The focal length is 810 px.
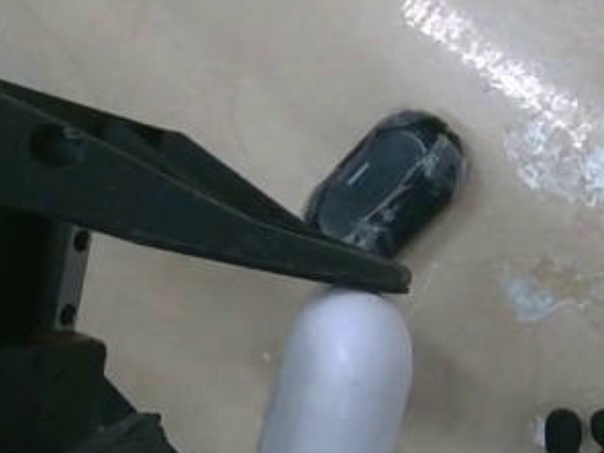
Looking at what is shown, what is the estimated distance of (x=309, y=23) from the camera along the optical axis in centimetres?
33.3

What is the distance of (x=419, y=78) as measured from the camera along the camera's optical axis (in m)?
0.31

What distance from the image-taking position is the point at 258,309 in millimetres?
326

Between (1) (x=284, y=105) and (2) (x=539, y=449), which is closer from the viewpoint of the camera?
(2) (x=539, y=449)

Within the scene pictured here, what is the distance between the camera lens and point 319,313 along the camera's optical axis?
176mm

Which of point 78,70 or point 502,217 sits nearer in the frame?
point 502,217

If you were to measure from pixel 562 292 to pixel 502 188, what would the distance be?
4.4 cm

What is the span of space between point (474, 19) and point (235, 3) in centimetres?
10.3

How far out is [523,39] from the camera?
0.965 ft

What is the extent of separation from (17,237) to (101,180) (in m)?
0.06

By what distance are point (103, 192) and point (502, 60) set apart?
0.606ft

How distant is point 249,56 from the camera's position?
343 mm

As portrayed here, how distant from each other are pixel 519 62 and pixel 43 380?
0.639 ft

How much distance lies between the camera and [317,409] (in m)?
0.17

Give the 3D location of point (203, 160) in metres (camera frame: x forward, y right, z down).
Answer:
(0.211, -0.024, -0.016)

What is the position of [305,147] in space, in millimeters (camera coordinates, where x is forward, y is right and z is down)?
(327, 2, -30)

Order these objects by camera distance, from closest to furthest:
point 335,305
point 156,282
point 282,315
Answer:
point 335,305, point 282,315, point 156,282

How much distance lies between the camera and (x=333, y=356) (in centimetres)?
17.0

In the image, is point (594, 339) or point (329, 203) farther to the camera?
point (329, 203)

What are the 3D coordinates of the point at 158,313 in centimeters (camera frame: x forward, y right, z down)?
(34.6, -6.0, 3.7)

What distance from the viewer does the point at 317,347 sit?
0.17 meters

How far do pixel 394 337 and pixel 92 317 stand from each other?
0.22m

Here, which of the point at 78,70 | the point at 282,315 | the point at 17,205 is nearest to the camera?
the point at 17,205
